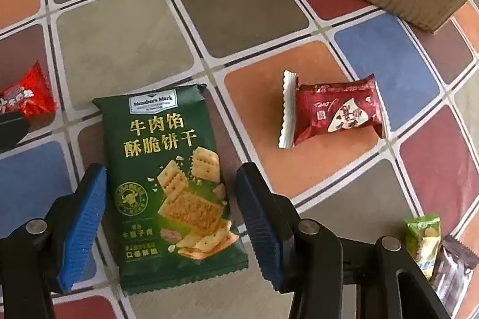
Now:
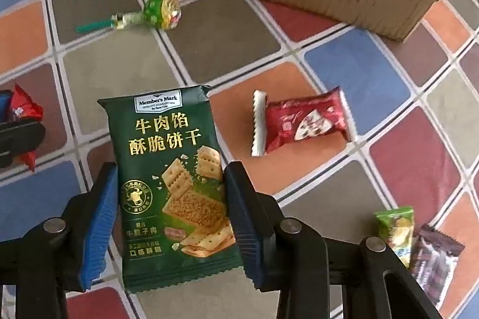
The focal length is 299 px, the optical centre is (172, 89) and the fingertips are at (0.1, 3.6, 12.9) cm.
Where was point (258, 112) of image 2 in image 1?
[287, 96]
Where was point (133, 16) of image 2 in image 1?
out of view
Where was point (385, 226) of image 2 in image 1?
[415, 236]
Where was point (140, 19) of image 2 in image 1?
out of view
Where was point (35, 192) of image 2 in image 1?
[19, 175]
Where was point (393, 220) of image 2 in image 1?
[422, 230]
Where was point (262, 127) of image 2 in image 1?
[291, 114]
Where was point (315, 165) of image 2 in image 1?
[344, 162]
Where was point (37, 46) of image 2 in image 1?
[29, 5]
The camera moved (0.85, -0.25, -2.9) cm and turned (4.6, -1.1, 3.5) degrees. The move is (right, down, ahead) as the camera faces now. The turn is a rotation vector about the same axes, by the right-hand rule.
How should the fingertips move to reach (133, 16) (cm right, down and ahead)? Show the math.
In image 1: out of view, so can't triangulate
Depth ~ 20.0 cm
Right of the camera = (x - centre x) * depth / focal length = (133 - 172) * 20.0 / 299 = -2.6 cm
Down from the camera = (y - centre y) * depth / focal length = (16 - 89) * 20.0 / 299 = -4.9 cm
From the fingertips = (right, down, depth) - fingertips = (-2.6, -4.9, 20.0) - (0.1, 3.6, 12.9) = (-2.7, -8.5, 7.1) cm
Would the fingertips close on that exact spot? no
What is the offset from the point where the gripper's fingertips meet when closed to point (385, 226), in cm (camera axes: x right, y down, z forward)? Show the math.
In image 1: (415, 236)
Lens distortion: too large to triangulate
Depth ~ 11.2 cm
Right of the camera ~ 11.0 cm
Down from the camera ~ 7.0 cm
From the fingertips = (right, down, depth) - fingertips = (11.0, 7.0, 11.2) - (0.1, 3.6, 12.9) = (10.9, 3.4, -1.7) cm
Would the fingertips close on that exact spot? no
